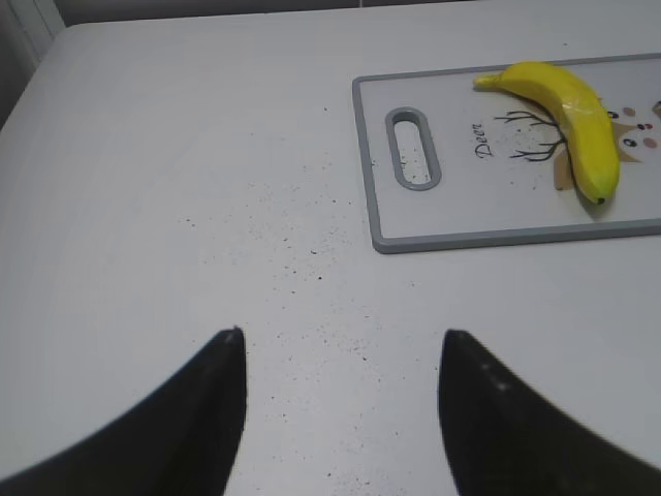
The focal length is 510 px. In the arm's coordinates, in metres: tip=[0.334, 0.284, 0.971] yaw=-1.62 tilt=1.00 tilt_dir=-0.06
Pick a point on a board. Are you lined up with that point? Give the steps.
Board: at (465, 207)
Where the gripper would land if lowered straight down: below the image
Gap right in the image ≈ 0.108 m
Gap up in the image ≈ 0.225 m
Image right, in the arm's axes = (cos(yaw), sin(yaw)) = (cos(-1.62), sin(-1.62)) = (-0.049, -0.999)
Image up, in the arm's axes = (-sin(yaw), cos(yaw)) = (0.999, -0.049)
Move = gap right · image right + gap up · image up = 0.108 · (-0.049, -0.999) + 0.225 · (0.999, -0.049) = (0.219, -0.119) m
Target = tip + move = (0.334, 0.284) + (0.219, -0.119) = (0.553, 0.165) m
Length of the move = √(0.219² + (-0.119)²) = 0.249 m
Lined up (within 0.02 m)? 0.249 ≥ 0.02, so no
